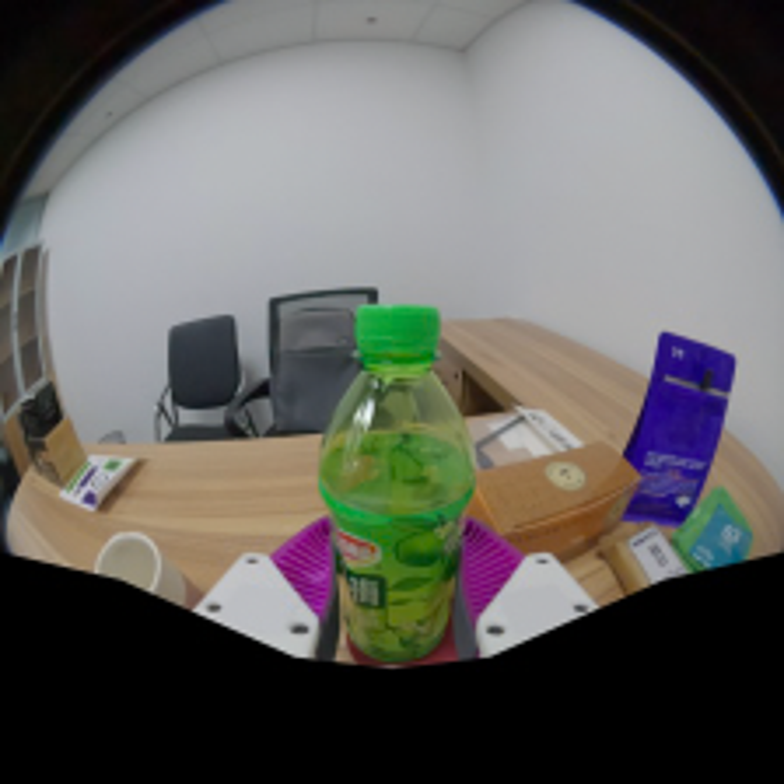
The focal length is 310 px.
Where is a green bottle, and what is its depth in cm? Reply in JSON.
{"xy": [393, 491], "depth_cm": 8.3}
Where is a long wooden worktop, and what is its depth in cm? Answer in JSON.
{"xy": [211, 502], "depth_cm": 28.6}
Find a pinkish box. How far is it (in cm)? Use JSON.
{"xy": [554, 491], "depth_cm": 18.6}
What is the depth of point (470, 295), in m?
1.462
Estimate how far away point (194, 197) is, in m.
1.046
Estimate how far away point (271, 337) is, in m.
1.012
